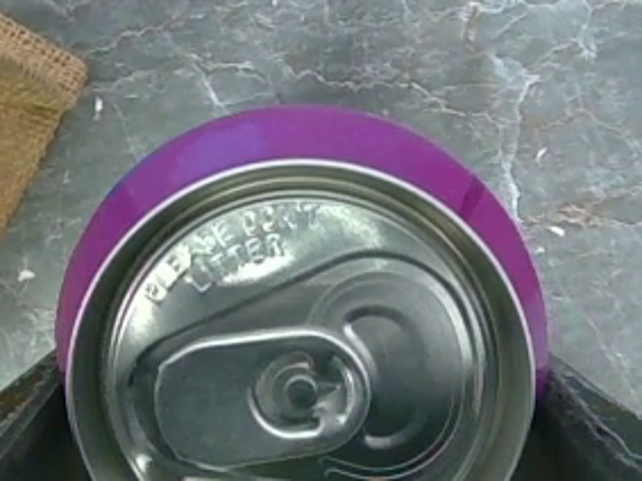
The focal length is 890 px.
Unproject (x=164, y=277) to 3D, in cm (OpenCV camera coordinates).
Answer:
(-2.0, 0.5, 11.5)

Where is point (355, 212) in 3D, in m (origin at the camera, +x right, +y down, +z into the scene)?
(0.004, -0.004, 0.115)

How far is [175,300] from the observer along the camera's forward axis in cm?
11.5

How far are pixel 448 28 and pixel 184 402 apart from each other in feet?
0.494

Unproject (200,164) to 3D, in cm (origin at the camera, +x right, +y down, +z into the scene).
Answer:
(-1.6, -1.0, 11.6)

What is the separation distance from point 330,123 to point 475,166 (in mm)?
127

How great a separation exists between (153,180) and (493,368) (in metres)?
0.052

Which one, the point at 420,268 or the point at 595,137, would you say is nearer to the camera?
the point at 420,268

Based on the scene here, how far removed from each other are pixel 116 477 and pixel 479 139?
152mm

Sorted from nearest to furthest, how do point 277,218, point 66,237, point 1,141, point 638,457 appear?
point 638,457 < point 277,218 < point 1,141 < point 66,237

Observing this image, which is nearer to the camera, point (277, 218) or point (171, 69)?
point (277, 218)

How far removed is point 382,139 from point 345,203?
11mm

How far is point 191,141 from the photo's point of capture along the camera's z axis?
0.395 ft

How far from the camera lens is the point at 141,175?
0.119 meters

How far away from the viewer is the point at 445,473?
0.391ft

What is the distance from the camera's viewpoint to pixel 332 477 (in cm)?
11.9

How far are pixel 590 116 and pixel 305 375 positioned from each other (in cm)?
15.5

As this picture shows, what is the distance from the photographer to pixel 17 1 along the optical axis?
0.224 metres

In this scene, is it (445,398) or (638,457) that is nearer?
(638,457)

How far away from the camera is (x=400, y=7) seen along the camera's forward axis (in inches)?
9.18

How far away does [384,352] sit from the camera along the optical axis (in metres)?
0.118

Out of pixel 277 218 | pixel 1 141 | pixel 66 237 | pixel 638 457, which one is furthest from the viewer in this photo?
pixel 66 237

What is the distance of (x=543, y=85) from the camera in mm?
239
